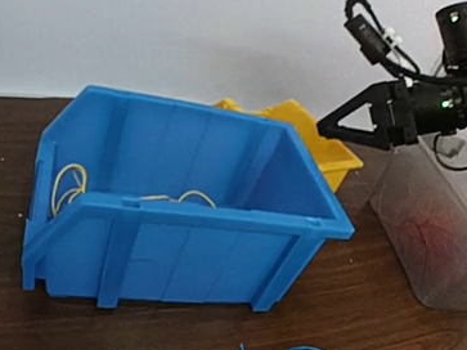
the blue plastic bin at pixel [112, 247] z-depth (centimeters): 28.2
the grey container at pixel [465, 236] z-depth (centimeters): 40.2
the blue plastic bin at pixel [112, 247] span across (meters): 0.175
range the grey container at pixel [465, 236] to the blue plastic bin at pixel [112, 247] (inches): 13.5
